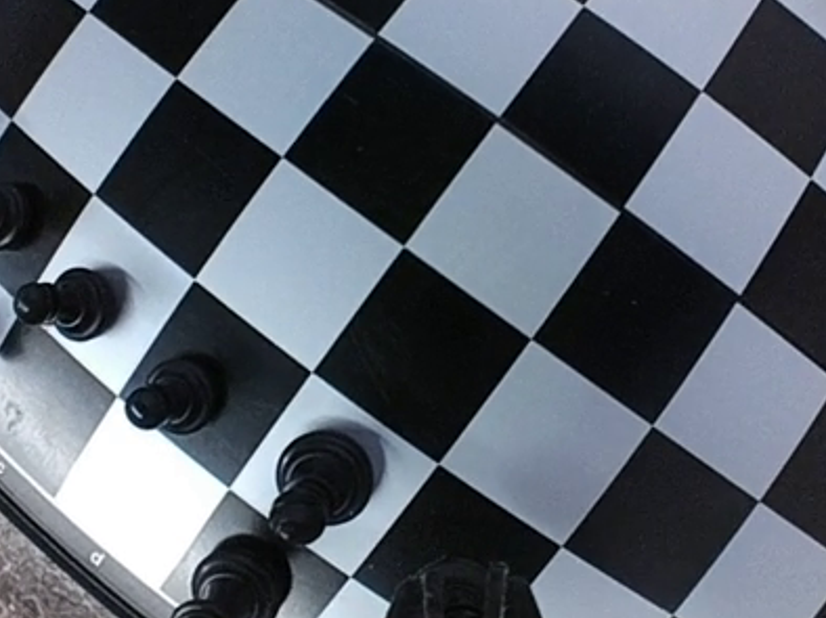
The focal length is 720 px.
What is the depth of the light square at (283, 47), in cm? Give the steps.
Real span ≈ 3.1 cm
Edge pixels: (230, 116), (318, 3)
Apparent span = √((318 - 230)² + (116 - 3)²) = 143 px
Distance from the camera = focal length × real span / apparent span = 720 × 3.1 / 143 = 15.6 cm
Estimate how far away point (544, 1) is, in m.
0.149
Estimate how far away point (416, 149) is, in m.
0.146
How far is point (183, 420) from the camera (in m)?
0.133
